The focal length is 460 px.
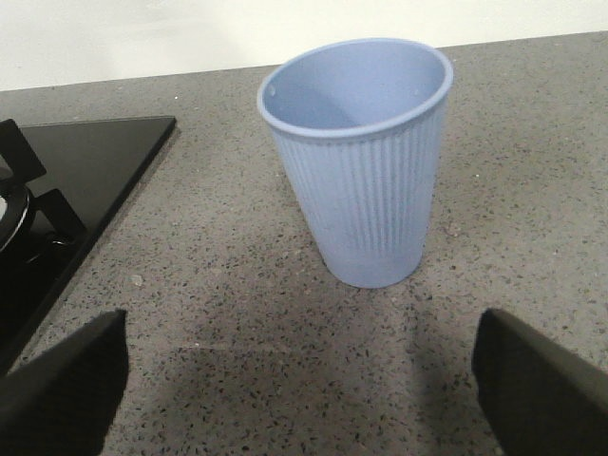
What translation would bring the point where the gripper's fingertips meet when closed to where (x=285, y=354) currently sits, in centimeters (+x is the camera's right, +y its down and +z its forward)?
(-1.1, 3.5, 11.1)

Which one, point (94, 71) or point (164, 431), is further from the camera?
point (94, 71)

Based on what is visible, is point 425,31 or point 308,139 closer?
point 308,139

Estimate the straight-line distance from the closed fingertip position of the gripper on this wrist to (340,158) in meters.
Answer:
0.082

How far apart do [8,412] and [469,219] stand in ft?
0.811

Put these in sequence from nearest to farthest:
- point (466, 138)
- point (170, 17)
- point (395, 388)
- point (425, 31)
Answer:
point (395, 388) → point (466, 138) → point (425, 31) → point (170, 17)

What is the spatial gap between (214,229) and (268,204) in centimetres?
4.0

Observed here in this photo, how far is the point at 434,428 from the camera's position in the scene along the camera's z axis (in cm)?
19.1

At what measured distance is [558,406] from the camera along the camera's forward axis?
84 millimetres

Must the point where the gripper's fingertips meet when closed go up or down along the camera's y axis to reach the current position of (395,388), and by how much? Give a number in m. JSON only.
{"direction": "down", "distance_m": 0.043}

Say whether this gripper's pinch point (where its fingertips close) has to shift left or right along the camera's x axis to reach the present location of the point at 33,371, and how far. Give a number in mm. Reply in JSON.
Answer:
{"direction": "left", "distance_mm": 50}

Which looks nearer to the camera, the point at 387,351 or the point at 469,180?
the point at 387,351

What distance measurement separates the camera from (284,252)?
280 millimetres

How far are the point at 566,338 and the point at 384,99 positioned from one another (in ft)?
0.454

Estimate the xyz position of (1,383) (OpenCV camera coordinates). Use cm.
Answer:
(-5.3, 2.8, 8.1)

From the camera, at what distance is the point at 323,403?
0.207 m

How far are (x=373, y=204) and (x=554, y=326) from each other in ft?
0.338

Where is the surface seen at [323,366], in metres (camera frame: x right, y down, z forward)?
(0.008, 0.070, 0.220)

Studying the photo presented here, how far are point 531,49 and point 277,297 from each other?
320 millimetres

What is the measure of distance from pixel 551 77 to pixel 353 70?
22.4 cm

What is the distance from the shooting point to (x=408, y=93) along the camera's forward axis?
0.717 feet

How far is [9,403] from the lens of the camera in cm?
7.4

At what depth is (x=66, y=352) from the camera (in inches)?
3.59

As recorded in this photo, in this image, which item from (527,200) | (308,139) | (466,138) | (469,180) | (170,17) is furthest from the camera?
(170,17)

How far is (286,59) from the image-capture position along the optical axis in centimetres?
48.3

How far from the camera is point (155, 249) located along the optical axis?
304mm

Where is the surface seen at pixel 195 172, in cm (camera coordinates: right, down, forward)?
(-8.8, -3.6, 36.4)
